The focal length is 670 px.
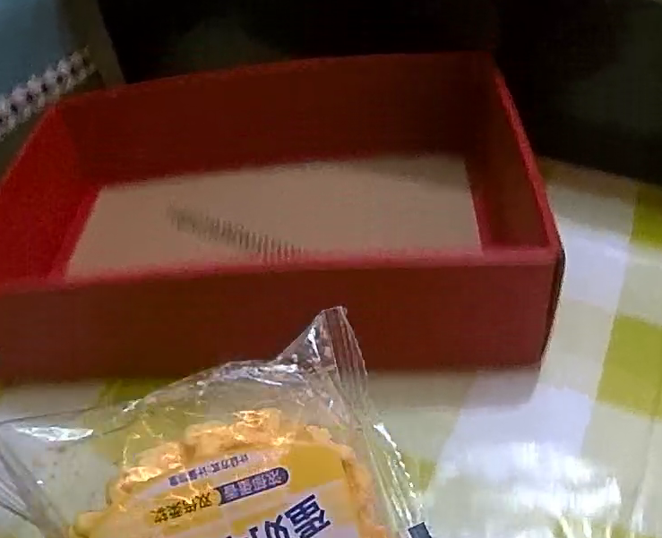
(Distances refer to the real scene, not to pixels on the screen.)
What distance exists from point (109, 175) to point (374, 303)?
0.258m

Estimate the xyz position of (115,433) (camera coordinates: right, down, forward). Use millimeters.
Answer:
(-46, 35, 134)

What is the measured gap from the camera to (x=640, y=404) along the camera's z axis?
0.916 ft

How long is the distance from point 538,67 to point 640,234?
0.365ft

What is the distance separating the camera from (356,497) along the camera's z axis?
0.407ft

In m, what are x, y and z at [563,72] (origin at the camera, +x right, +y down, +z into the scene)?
(0.137, -0.120, 0.367)

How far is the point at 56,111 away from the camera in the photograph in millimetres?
415

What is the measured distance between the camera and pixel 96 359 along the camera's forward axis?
310 mm

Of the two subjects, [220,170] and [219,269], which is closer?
[219,269]

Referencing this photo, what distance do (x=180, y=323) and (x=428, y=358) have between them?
0.368ft

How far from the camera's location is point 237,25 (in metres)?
0.450

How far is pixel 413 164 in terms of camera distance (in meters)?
0.424

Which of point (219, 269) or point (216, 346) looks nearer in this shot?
point (219, 269)

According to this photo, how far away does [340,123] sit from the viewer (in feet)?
1.389

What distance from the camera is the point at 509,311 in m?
0.275

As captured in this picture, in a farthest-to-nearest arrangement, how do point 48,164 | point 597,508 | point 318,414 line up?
point 48,164
point 597,508
point 318,414

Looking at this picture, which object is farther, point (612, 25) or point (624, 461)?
point (612, 25)

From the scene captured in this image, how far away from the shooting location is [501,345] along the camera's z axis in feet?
0.952

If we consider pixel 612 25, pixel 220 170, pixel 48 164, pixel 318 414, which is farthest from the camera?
pixel 220 170

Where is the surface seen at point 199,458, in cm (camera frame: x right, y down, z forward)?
(-2.5, 3.6, 12.1)

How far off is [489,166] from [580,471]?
18.7 centimetres

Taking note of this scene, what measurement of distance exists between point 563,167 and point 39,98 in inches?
14.78

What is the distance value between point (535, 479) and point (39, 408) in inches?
9.61
